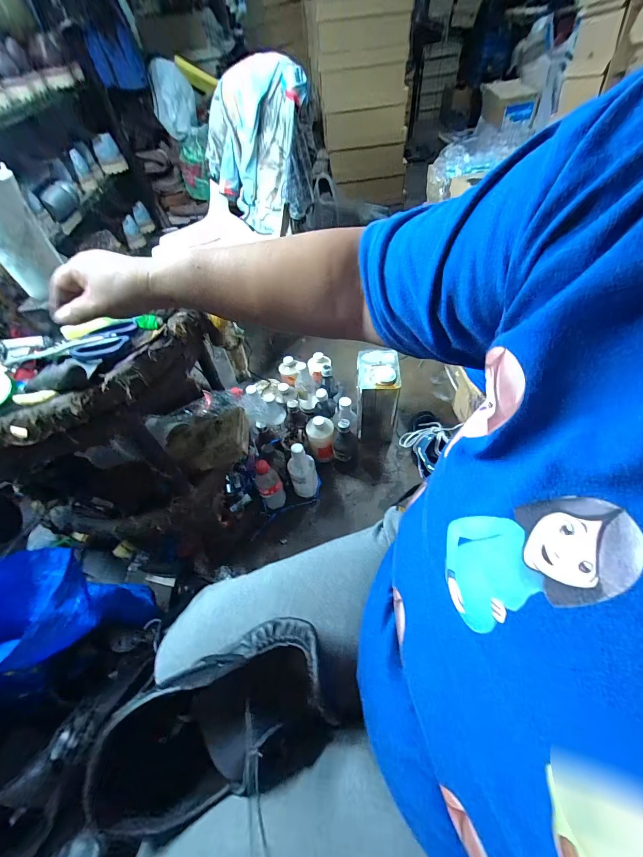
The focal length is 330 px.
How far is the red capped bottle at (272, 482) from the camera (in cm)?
83.4
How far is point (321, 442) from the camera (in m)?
0.890
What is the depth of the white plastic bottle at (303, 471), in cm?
84.7
